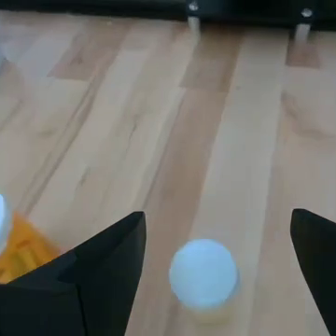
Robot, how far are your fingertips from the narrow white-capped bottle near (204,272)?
approximately 2.2 centimetres
